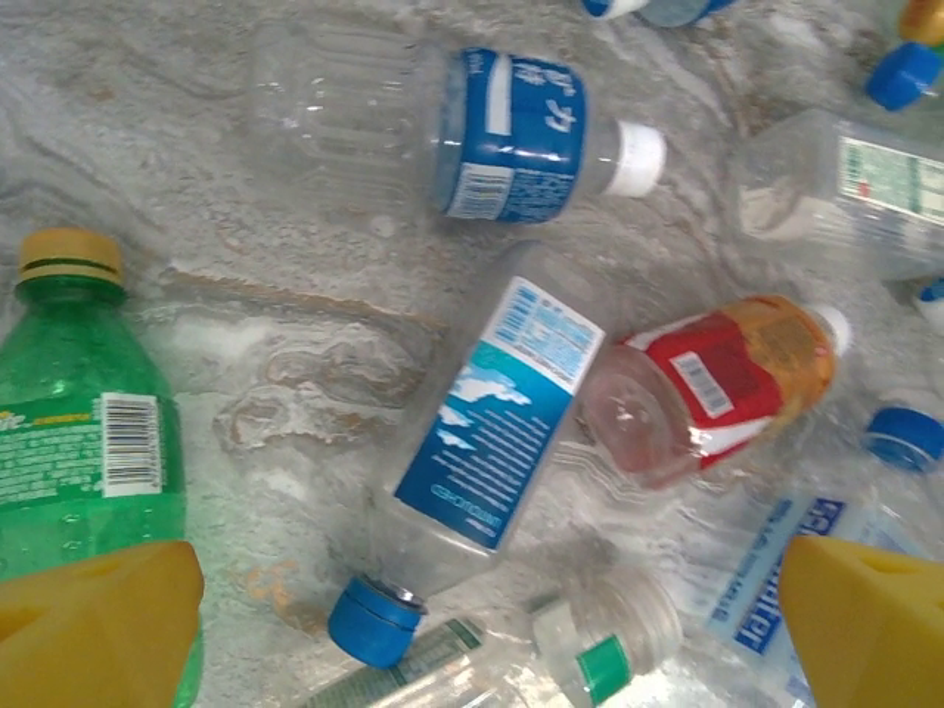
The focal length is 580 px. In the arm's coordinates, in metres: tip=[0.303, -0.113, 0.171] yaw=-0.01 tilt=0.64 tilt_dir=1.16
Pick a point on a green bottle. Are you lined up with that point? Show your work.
Green bottle: at (89, 444)
Where the gripper would land if lowered straight down: (402, 501)
Offset right in the picture ≈ -0.091 m
Offset up in the picture ≈ 0.019 m
Picture right, in the arm's axes = (cos(yaw), sin(yaw)) = (cos(-0.01), sin(-0.01)) = (1.000, -0.010)
Picture up, in the arm's axes = (-sin(yaw), cos(yaw)) = (0.010, 1.000)
Move = offset right × picture right + offset up × picture up = -0.091 × (1.000, -0.010) + 0.019 × (0.010, 1.000) = (-0.091, 0.020) m
Target = tip + move = (0.303, -0.113) + (-0.091, 0.020) = (0.212, -0.093) m
Length of the move = √((-0.091)² + 0.020²) = 0.093 m
Lined up (within 0.02 m)? 0.093 ≥ 0.02, so no
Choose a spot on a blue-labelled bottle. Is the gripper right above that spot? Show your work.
Blue-labelled bottle: at (494, 444)
Where the gripper would land if lowered straight down: (402, 501)
Offset right in the picture ≈ 0.032 m
Offset up in the picture ≈ 0.018 m
Picture right, in the arm's axes = (cos(yaw), sin(yaw)) = (cos(-0.01), sin(-0.01)) = (1.000, -0.010)
Picture up, in the arm's axes = (-sin(yaw), cos(yaw)) = (0.010, 1.000)
Move = offset right × picture right + offset up × picture up = 0.032 × (1.000, -0.010) + 0.018 × (0.010, 1.000) = (0.032, 0.018) m
Target = tip + move = (0.303, -0.113) + (0.032, 0.018) = (0.335, -0.095) m
Length of the move = √(0.032² + 0.018²) = 0.037 m
Lined up (within 0.02 m)? 0.037 ≥ 0.02, so no
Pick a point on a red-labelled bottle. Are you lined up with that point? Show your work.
Red-labelled bottle: at (708, 390)
Where the gripper would land if lowered straight down: (402, 501)
Offset right in the picture ≈ 0.110 m
Offset up in the picture ≈ 0.037 m
Picture right, in the arm's axes = (cos(yaw), sin(yaw)) = (cos(-0.01), sin(-0.01)) = (1.000, -0.010)
Picture up, in the arm's axes = (-sin(yaw), cos(yaw)) = (0.010, 1.000)
Move = offset right × picture right + offset up × picture up = 0.110 × (1.000, -0.010) + 0.037 × (0.010, 1.000) = (0.110, 0.036) m
Target = tip + move = (0.303, -0.113) + (0.110, 0.036) = (0.413, -0.077) m
Length of the move = √(0.110² + 0.036²) = 0.116 m
Lined up (within 0.02 m)? 0.116 ≥ 0.02, so no
